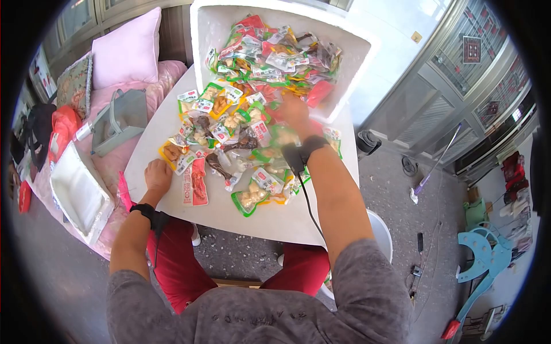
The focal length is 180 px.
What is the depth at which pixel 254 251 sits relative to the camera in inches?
32.97

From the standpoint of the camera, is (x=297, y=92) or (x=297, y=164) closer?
(x=297, y=164)

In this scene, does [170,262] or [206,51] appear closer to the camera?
[170,262]

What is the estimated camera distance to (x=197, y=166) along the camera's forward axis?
1.534 feet

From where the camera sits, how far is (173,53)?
0.702 meters

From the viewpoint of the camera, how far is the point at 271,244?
87.4 cm

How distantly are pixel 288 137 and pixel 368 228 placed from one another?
36.2 cm

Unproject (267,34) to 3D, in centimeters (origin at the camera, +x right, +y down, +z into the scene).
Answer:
(-4.1, -59.5, 58.3)

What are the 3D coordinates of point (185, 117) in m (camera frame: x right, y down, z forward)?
(-0.292, -0.175, 0.490)

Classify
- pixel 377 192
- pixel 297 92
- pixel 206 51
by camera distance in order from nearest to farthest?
pixel 206 51 < pixel 297 92 < pixel 377 192

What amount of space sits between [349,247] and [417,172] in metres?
1.732

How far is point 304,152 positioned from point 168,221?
417 mm

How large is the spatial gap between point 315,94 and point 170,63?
0.773 metres

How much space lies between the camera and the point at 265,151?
495 millimetres

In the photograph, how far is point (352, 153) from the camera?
61.8cm

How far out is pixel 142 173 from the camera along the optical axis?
0.414m

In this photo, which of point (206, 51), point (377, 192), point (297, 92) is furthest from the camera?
point (377, 192)

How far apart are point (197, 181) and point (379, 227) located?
2.863 ft

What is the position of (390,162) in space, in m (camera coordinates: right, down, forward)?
(0.989, -0.089, 1.302)

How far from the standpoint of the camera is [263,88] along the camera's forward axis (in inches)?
22.65

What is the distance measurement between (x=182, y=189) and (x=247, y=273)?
0.586m

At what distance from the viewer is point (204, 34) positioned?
1.254 feet

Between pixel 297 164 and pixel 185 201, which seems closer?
pixel 297 164
